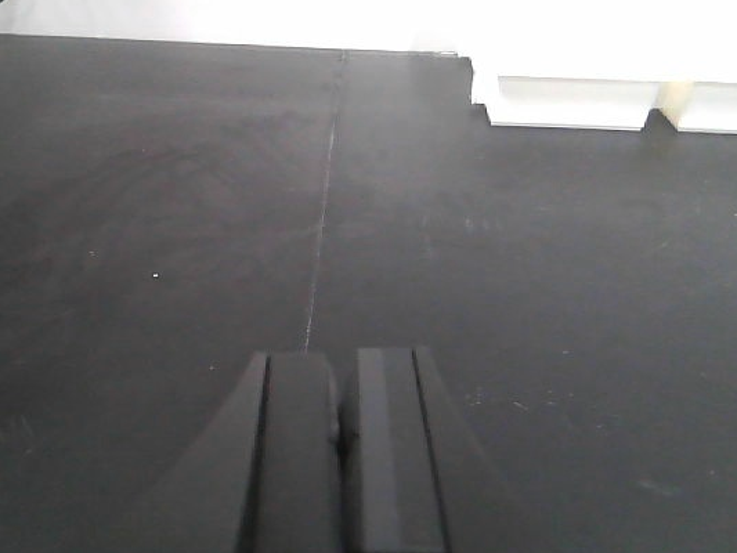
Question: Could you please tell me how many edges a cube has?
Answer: A cube has twelve edges.

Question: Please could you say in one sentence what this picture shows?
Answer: The picture shows a gripper's two dark fingers over a mostly bare, dark surface, with a white structure at the upper right.

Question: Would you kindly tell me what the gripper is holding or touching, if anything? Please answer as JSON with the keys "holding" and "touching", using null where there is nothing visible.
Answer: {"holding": null, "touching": null}

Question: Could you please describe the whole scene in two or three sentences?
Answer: A dark, nearly black flat surface with a thin pale seam and a few small specks fills most of the view. Two dark gripper fingers reach in from the bottom edge, close together. At the top the background is very bright, and part of a white structure shows at the upper right.

Question: Now find how far the surface at (357, 102) is from the black table @ (116, 205).
Answer: 256 mm

